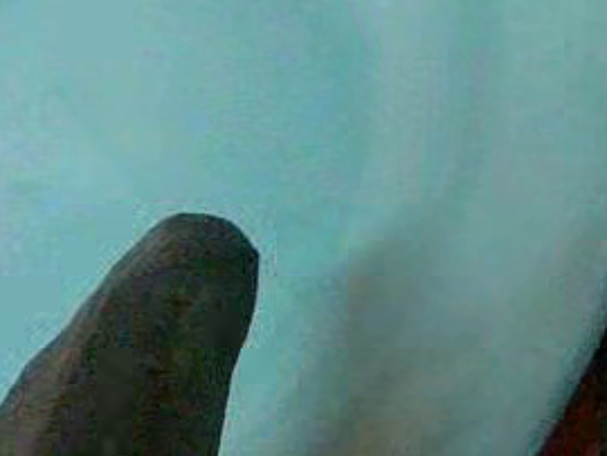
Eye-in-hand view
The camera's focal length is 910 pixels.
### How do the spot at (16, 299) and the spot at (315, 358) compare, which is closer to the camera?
The spot at (315, 358)

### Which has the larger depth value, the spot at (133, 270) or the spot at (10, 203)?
The spot at (10, 203)

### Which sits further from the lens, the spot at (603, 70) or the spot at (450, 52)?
The spot at (450, 52)

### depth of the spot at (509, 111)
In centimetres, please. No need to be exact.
12 centimeters

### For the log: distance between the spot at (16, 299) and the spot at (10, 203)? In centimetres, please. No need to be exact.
2 centimeters

